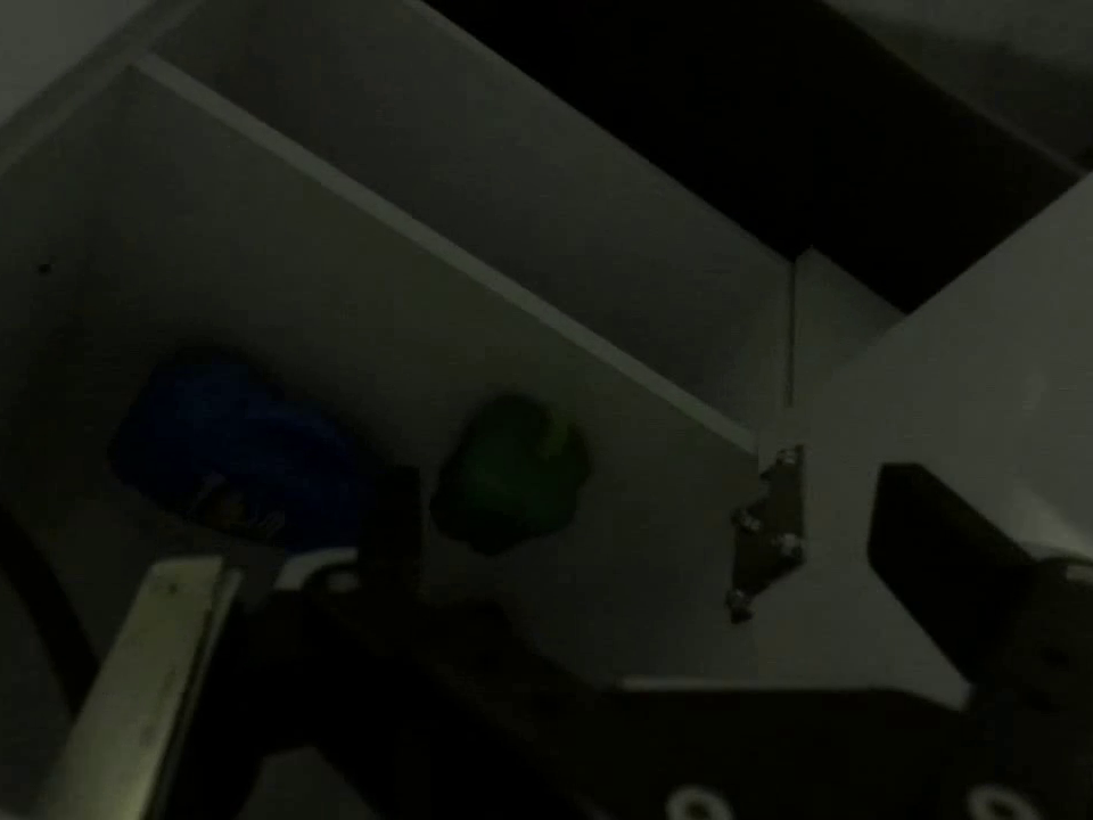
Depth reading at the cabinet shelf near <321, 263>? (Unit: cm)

27.0

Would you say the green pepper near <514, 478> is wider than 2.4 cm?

Yes.

